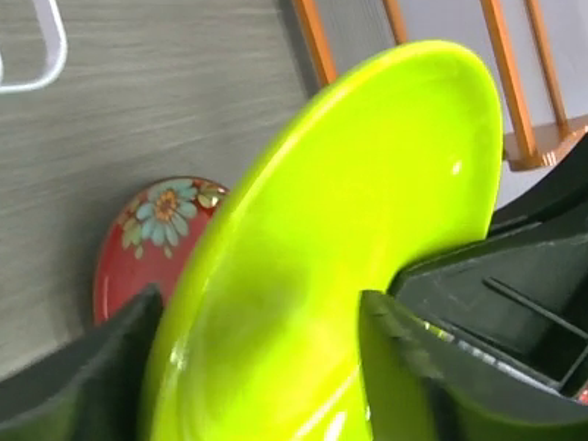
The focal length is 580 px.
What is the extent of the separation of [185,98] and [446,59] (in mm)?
271

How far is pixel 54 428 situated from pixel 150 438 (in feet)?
0.146

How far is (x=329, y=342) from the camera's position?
183 millimetres

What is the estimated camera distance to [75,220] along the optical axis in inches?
12.32

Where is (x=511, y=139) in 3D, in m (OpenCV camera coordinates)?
(0.182, -0.068, 0.487)

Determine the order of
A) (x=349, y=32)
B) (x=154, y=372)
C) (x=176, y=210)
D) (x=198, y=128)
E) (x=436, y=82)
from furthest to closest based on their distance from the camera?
(x=349, y=32)
(x=198, y=128)
(x=176, y=210)
(x=436, y=82)
(x=154, y=372)

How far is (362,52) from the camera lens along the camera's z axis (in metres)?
0.593

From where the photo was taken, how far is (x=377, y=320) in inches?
4.82

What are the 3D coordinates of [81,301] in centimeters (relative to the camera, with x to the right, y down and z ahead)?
(-11.5, 4.4, 30.8)

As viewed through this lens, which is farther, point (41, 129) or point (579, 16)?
point (579, 16)

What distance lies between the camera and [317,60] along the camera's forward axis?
489 millimetres

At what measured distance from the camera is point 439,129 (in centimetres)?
17.3

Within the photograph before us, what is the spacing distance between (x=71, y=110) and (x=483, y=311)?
0.795 feet

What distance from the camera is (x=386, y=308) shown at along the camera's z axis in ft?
0.409

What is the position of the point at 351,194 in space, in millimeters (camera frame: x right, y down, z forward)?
(16, -8, 165)

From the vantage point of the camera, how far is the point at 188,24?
404 mm

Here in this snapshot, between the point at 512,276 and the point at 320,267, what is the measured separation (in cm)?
8.4

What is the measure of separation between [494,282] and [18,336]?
222 millimetres

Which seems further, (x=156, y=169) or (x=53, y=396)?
(x=156, y=169)

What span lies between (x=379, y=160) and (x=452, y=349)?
3.00 inches

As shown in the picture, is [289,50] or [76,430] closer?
[76,430]

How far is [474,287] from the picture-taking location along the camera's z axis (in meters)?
0.209

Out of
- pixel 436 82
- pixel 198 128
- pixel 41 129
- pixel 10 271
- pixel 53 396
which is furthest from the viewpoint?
pixel 198 128
